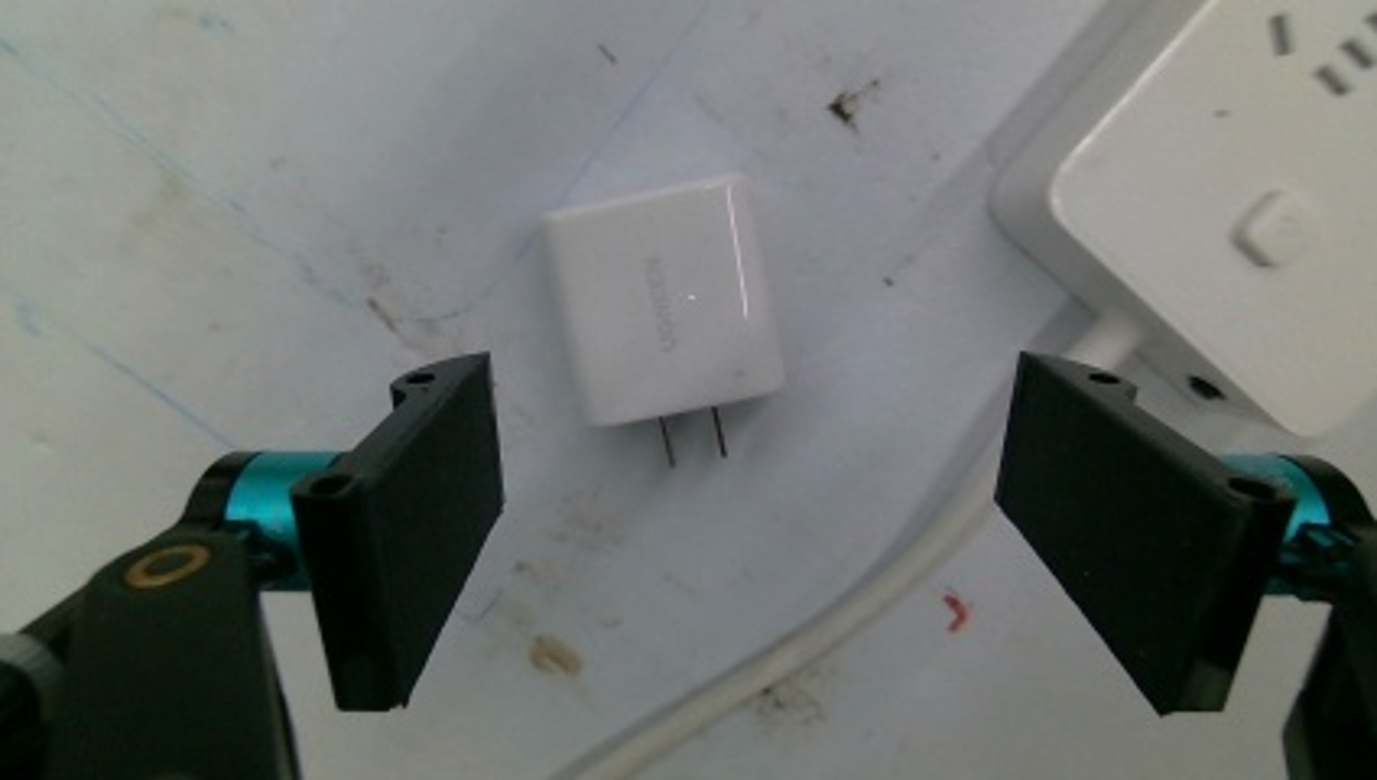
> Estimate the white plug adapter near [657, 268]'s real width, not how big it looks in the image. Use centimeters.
4.6 centimeters
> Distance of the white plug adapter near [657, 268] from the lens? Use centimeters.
15.9 centimeters
